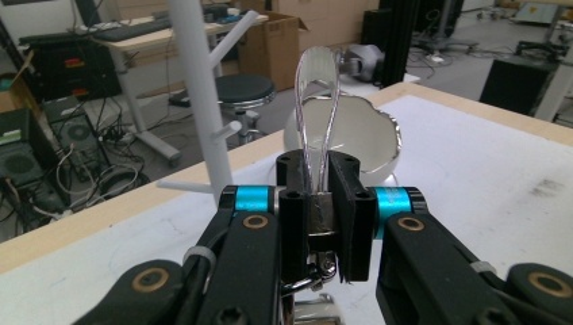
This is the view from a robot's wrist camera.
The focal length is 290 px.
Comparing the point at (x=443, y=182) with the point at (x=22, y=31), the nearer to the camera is the point at (x=443, y=182).
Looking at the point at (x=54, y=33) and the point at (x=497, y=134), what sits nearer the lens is the point at (x=497, y=134).
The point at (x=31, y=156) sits 1157 mm from the camera.
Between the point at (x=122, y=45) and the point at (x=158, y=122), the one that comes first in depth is the point at (x=122, y=45).
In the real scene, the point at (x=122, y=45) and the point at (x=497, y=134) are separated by 1245 mm, point to point.
